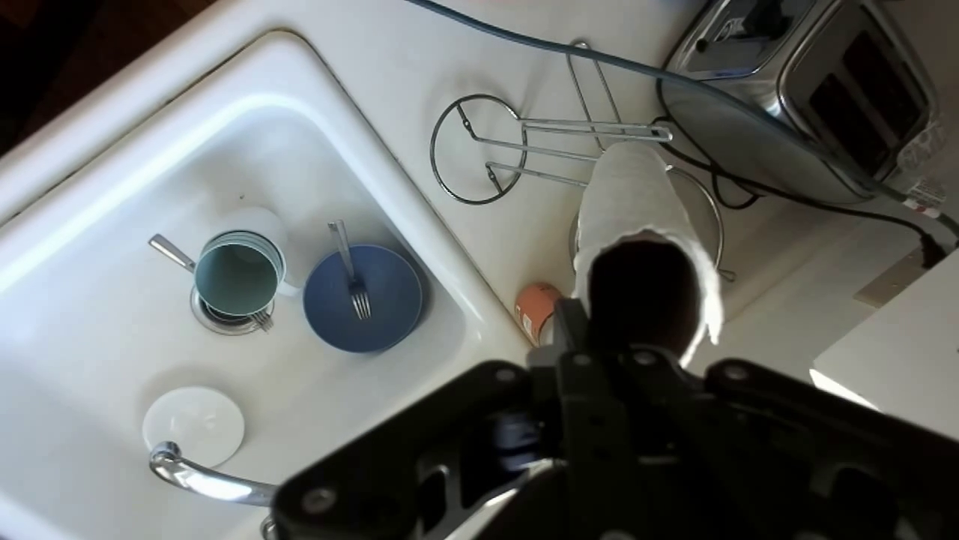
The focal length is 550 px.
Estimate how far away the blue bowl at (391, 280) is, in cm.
79.0
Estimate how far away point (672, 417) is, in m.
0.10
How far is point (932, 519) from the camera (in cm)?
8.8
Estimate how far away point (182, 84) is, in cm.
54.8
